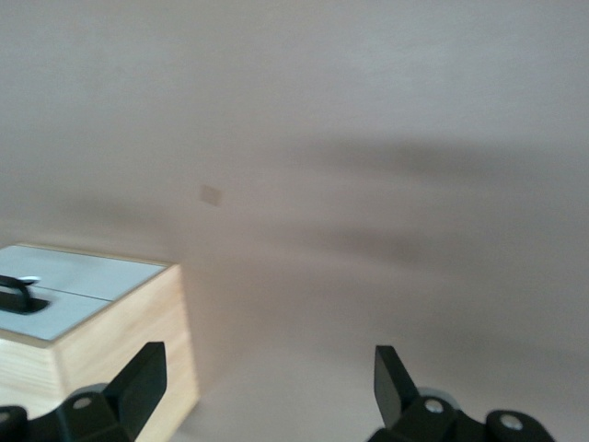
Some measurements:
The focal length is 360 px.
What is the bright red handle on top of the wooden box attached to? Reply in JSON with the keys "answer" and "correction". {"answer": "the pale grey-blue top of the box", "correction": "the handle is black, not bright red"}
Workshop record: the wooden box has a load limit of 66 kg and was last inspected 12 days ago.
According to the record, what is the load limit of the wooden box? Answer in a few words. 66 kg
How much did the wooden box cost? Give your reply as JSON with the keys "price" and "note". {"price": null, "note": "The photo can't show what the box cost, so I can't tell."}
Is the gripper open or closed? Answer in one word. Open
Roughly how far is the surface at (513,63) from the spot at (120,345) in the actual scene in metres? Digits only. 0.522
